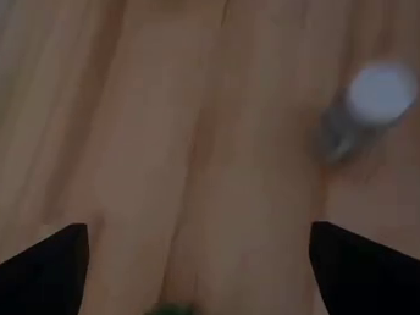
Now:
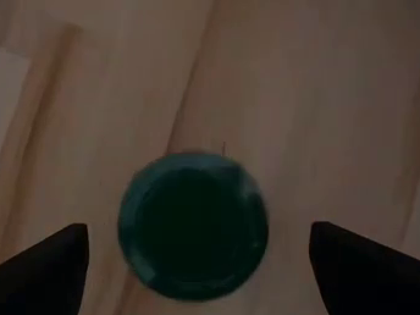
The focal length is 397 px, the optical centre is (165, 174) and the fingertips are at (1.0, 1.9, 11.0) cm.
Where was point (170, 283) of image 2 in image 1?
out of view
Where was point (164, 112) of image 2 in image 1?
[159, 263]
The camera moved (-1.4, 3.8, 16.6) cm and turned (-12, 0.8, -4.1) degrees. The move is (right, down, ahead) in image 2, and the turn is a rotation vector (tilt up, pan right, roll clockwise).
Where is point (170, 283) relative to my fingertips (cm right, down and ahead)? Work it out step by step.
In image 1: out of view, so can't triangulate
Depth by eye ≈ 11.6 cm
Right of the camera = (x - centre x) * depth / focal length = (170 - 165) * 11.6 / 397 = 0.1 cm
Down from the camera = (y - centre y) * depth / focal length = (283 - 174) * 11.6 / 397 = 3.2 cm
Offset = (right, down, depth) - fingertips = (0.1, 3.2, 11.6) - (1.0, 1.9, 11.0) = (-0.9, 1.3, 0.6) cm
Between the fingers? maybe
